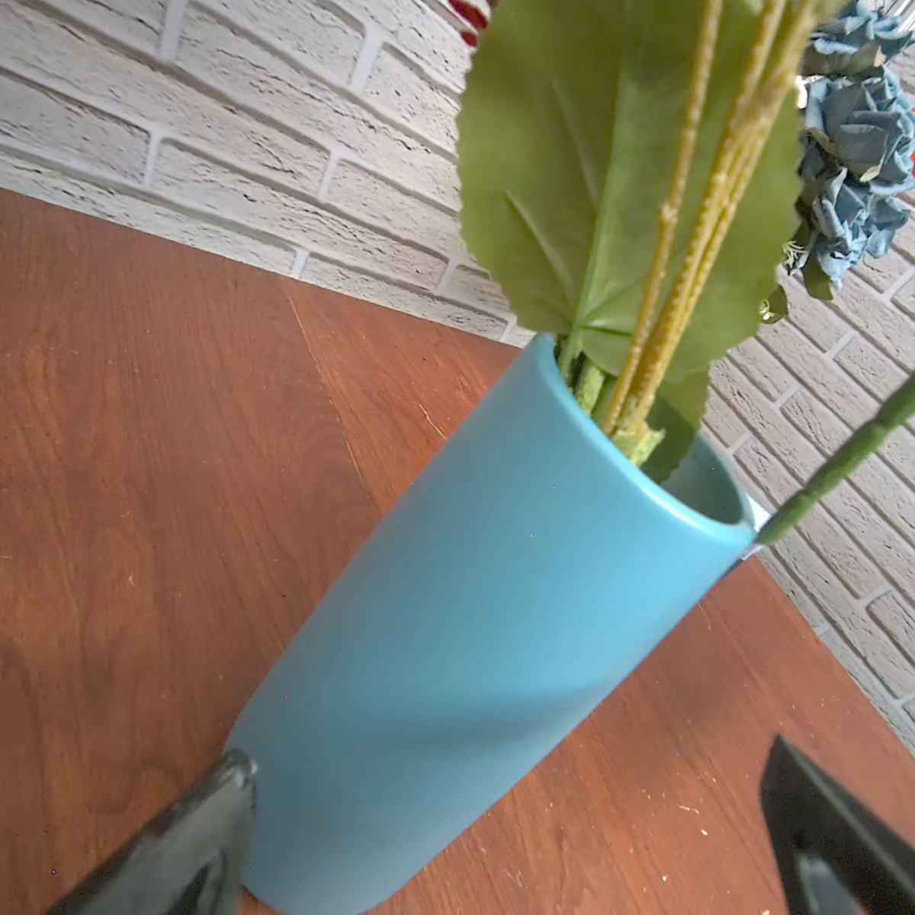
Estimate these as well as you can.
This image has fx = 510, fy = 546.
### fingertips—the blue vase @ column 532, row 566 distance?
37 mm

